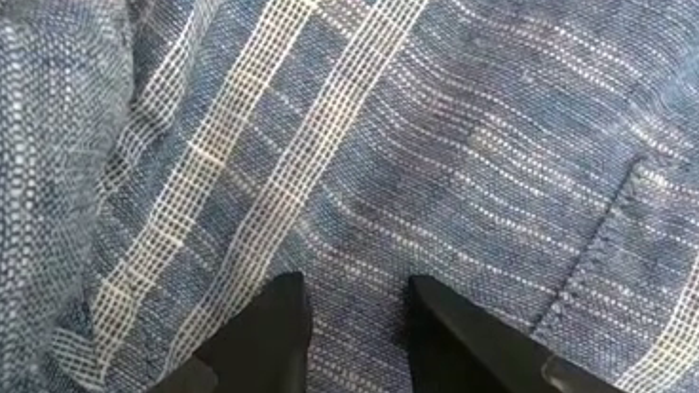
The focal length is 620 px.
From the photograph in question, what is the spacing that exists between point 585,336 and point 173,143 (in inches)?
3.08

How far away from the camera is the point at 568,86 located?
11.1 centimetres

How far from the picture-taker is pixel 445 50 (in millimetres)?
114

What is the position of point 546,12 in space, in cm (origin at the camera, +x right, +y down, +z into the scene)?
(3.5, -3.3, 11.4)

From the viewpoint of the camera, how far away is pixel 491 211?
109mm

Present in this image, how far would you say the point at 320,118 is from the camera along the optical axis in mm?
108

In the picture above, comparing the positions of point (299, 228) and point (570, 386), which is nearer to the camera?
point (570, 386)

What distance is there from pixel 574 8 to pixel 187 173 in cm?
7.4

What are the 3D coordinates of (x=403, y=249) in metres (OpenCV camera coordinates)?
(0.009, 0.009, 0.109)

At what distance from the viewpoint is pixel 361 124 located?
4.33 inches

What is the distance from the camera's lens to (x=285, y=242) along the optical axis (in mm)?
106

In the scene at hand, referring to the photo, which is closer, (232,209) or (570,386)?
(570,386)

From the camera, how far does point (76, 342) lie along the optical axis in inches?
3.76

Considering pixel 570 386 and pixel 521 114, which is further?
pixel 521 114

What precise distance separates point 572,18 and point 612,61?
10 millimetres

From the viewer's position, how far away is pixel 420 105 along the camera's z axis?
0.11m

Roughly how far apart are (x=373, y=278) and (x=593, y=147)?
4.5cm
